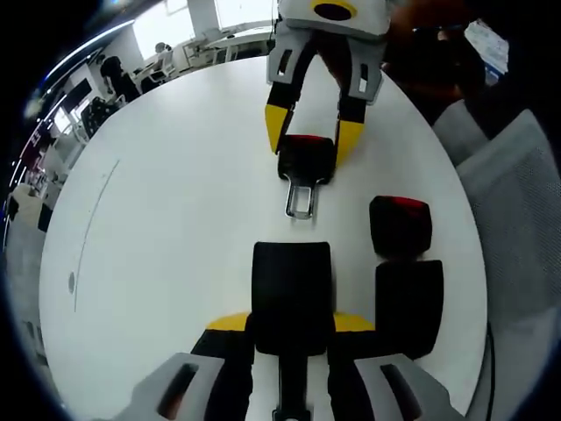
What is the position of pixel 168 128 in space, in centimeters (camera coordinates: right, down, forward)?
(-20.6, -16.3, 23.6)

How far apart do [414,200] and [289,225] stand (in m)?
0.10

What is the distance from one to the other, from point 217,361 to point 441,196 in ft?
0.79

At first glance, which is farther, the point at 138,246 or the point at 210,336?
the point at 138,246

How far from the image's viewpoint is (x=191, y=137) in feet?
0.70

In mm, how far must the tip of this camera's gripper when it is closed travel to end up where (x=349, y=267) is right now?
54

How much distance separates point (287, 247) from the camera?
110mm

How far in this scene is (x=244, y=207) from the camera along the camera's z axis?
162mm

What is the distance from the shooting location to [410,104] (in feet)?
0.78

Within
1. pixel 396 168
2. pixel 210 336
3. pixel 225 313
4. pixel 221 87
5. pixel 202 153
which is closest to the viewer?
pixel 210 336

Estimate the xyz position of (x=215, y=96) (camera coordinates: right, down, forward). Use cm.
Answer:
(-13.7, -23.5, 26.4)

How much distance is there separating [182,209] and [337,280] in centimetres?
15.9

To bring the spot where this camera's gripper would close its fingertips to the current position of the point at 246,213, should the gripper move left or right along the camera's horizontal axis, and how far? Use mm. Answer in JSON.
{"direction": "left", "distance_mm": 41}

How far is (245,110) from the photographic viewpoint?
9.02 inches

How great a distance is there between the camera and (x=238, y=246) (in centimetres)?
14.8

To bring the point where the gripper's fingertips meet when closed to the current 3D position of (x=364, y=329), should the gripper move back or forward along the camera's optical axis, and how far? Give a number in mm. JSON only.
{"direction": "back", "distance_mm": 39}

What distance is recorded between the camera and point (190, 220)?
0.16 metres

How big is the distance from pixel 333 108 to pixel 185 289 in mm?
281

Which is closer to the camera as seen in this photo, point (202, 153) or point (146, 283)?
point (146, 283)

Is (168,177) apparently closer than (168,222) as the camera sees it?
No

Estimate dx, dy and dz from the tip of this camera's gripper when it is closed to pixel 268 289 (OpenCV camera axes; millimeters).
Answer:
(-15, -21, -14)

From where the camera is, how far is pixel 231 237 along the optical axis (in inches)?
5.95

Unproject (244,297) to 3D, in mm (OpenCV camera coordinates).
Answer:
(-34, 56, 131)

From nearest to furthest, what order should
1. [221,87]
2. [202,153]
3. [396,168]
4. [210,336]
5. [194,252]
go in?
[210,336] → [194,252] → [396,168] → [202,153] → [221,87]

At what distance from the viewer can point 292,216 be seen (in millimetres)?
153

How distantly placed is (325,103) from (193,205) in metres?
0.23

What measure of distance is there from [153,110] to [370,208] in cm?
49.4
